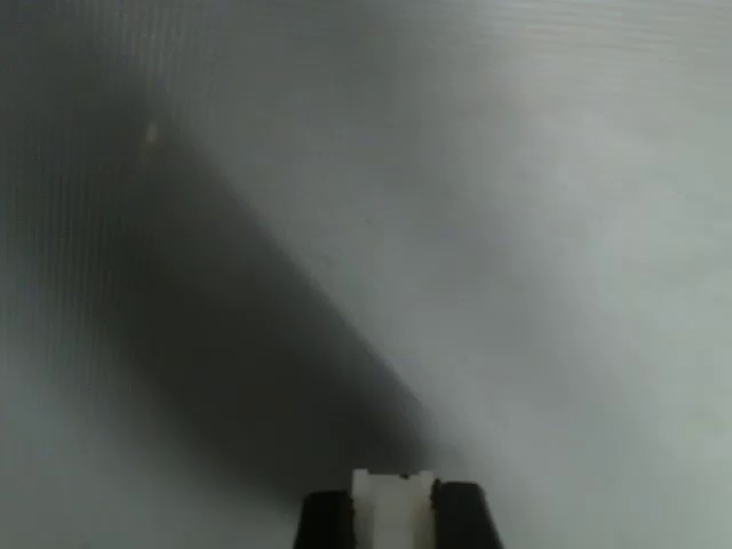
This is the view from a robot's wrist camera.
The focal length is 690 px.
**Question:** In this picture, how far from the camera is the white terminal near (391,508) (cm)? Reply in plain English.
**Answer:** Around 10.0 centimeters.

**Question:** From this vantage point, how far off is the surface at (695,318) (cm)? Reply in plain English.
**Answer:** Close to 10.7 centimeters.

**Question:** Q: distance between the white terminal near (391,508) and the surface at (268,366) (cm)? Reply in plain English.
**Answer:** About 2.8 centimeters, straight-line.

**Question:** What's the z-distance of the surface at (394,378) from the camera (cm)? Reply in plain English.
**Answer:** Estimated at 10.9 centimeters.

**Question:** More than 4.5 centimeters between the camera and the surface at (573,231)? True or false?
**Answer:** True.

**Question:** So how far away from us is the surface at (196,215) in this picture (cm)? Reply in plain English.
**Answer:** It's about 9.5 centimeters away.

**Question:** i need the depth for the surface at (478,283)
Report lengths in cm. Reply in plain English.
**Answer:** Roughly 10.2 centimeters.

